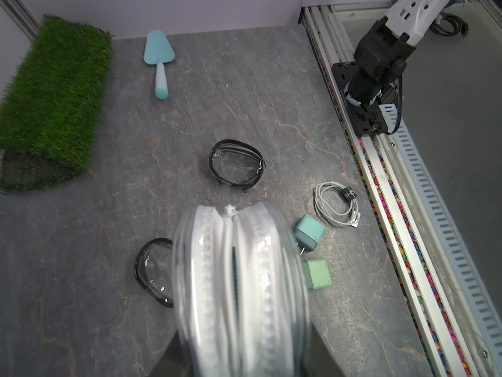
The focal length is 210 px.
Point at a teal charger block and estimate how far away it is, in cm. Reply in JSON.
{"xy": [308, 231], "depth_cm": 35.4}
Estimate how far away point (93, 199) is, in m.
0.398
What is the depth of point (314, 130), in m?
0.463
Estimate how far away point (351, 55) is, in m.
0.532
